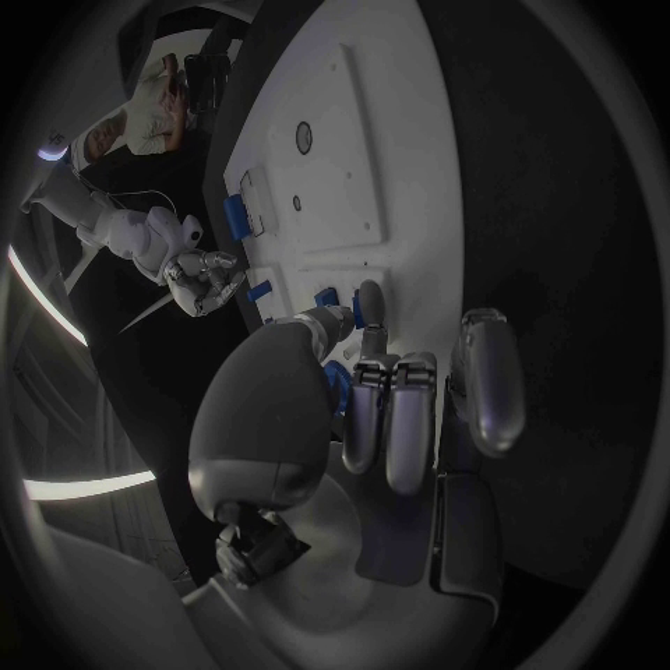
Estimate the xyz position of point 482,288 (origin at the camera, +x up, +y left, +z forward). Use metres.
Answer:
(0.023, -0.087, 0.095)

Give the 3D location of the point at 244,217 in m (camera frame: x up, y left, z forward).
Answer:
(0.156, 0.153, 0.267)

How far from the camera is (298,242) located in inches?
7.63

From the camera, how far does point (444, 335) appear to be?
0.125 m

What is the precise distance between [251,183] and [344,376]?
0.226 meters

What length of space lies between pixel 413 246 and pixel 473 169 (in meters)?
0.055

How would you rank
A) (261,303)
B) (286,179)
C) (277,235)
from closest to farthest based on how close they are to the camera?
(286,179), (277,235), (261,303)

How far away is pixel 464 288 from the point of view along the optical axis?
4.08 inches

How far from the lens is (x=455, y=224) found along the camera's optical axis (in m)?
0.090

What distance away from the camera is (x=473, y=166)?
0.071 metres

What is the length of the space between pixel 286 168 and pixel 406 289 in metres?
0.146

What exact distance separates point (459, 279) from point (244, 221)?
30.8cm

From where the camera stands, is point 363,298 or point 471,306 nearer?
point 471,306

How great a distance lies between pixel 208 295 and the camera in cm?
29.3

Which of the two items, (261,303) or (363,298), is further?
(261,303)

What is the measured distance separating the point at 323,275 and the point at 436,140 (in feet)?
0.444

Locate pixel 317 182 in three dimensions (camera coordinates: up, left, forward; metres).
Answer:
(0.101, 0.017, 0.137)

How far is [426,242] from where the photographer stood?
0.355ft

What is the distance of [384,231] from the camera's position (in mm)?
121

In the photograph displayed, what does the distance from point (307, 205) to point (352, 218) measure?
5.5cm

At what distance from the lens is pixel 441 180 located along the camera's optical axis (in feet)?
0.277

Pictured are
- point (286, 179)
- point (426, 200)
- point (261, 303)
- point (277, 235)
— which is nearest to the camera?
point (426, 200)

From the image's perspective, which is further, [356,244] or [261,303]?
[261,303]
